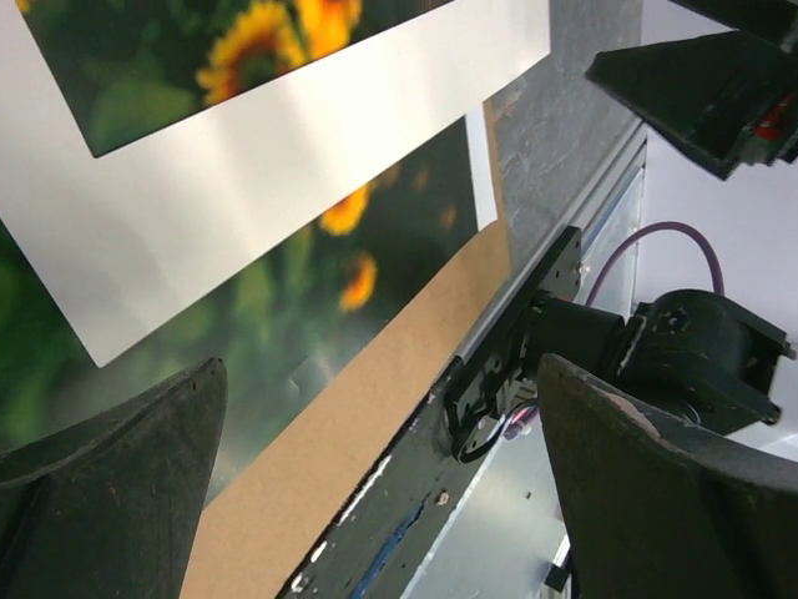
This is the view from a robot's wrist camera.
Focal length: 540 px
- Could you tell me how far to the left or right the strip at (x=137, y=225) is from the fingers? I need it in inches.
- left: 2.6 inches
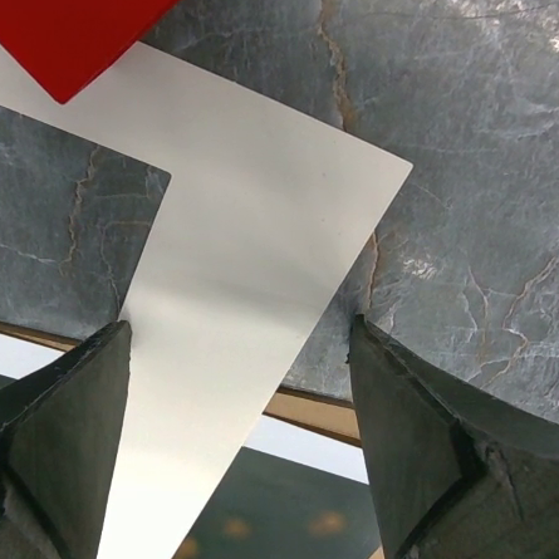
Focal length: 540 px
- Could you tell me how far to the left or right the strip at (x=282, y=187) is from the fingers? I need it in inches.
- right: 0.4 inches
